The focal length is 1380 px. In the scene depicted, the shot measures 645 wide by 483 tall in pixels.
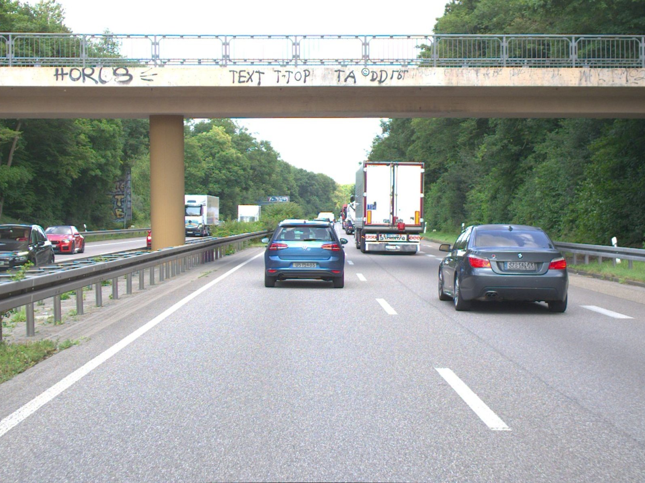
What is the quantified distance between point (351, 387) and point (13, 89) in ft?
102

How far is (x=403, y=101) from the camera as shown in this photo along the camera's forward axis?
142ft

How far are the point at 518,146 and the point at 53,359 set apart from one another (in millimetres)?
63794

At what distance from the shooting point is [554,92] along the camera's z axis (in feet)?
141

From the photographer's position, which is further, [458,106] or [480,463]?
[458,106]

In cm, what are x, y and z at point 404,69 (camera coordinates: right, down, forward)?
(244, -511, 4137)

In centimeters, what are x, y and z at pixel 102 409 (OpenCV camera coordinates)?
(-171, 130, 1071)

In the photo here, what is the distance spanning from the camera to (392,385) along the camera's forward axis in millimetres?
12784

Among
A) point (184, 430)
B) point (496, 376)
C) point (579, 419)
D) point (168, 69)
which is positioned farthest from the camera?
point (168, 69)

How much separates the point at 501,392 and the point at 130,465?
15.5 feet

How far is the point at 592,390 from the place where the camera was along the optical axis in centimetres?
1264

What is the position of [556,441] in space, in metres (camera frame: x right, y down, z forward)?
(1.62, 1.38, 9.61)

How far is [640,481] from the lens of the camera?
8.20 meters

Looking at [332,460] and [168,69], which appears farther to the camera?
[168,69]

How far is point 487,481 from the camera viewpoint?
8.14m

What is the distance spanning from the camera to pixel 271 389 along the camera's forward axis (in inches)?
480

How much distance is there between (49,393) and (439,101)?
3267 centimetres

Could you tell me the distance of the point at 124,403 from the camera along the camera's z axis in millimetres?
11165

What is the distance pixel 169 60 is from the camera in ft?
134

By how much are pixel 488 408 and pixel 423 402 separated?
57 cm

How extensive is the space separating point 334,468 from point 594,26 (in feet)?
148

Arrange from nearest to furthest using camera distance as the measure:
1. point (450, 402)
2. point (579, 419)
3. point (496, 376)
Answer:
point (579, 419)
point (450, 402)
point (496, 376)

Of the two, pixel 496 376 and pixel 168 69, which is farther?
pixel 168 69
